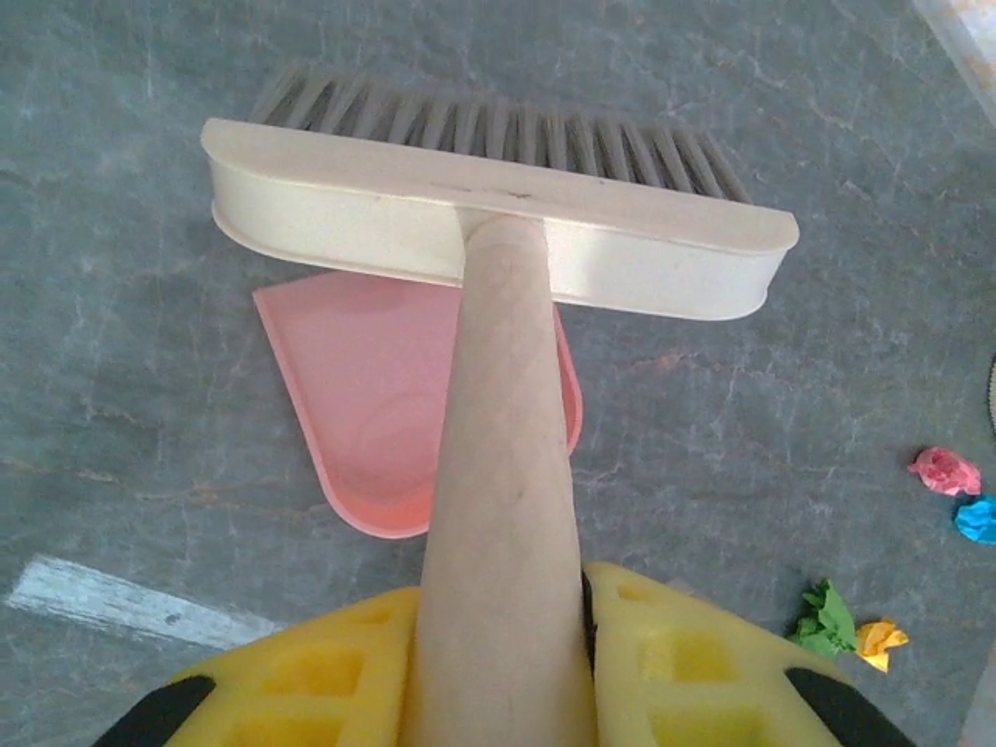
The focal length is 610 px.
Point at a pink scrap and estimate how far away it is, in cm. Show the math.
Location: (945, 473)
Opposite edges: (938, 491), (956, 455)
Span in the image = sqrt((956 - 938)^2 + (491 - 455)^2) = 40 px
Actual span ≈ 3.5 cm
Distance from the camera = focal length * actual span / span in the image = 610 * 3.5 / 40 = 53.4 cm
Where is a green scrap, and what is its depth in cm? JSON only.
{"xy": [825, 631], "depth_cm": 45.5}
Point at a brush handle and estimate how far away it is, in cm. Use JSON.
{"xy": [503, 673], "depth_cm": 6.8}
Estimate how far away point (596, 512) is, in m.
0.37
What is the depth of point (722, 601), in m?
0.43
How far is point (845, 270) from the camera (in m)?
0.46
